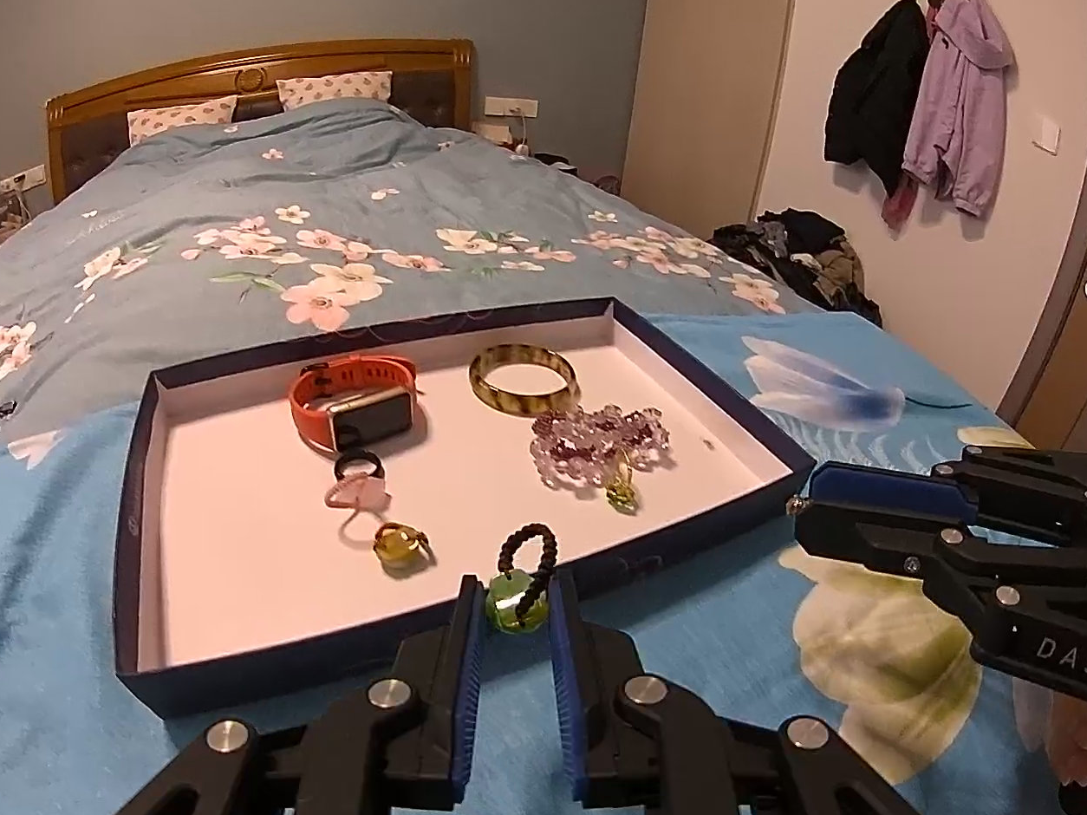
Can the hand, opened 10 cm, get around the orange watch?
Yes.
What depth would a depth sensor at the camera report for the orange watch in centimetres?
28.4 cm.
